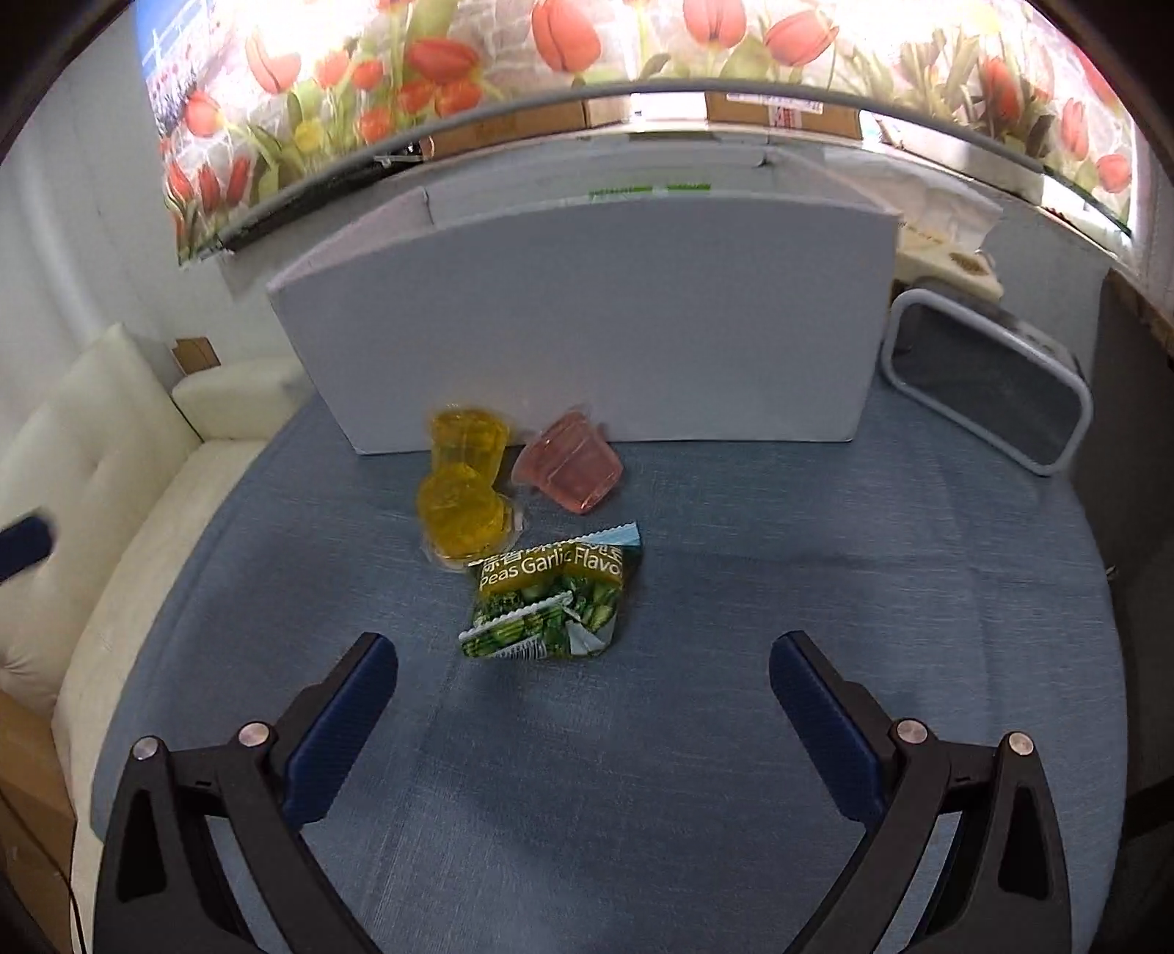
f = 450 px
Query: How much is the width of the pink jelly cup? Give it in centimetres.
Result: Approximately 3.7 centimetres.
Query: Guess how far the green pea snack bag is from the lens. Give it in centimetres.
Result: Approximately 14.0 centimetres.
Query: Q: distance between the pink jelly cup at pixel column 569, row 461 and the green pea snack bag at pixel column 548, row 601? Give it in centimetres.
Result: Approximately 6.4 centimetres.
